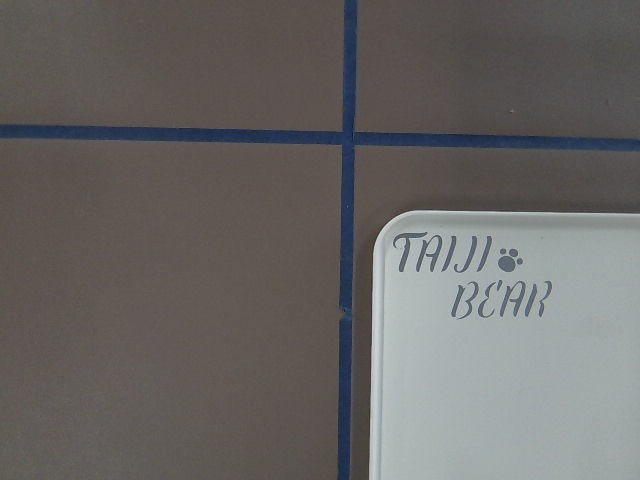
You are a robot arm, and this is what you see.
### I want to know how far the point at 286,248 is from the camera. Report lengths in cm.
35.9cm

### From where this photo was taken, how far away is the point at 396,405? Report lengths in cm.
36.8cm

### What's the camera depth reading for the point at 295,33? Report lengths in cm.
34.9cm

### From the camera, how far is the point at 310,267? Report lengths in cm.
36.1cm

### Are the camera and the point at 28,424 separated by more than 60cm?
no

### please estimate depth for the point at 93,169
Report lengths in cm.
34.7cm

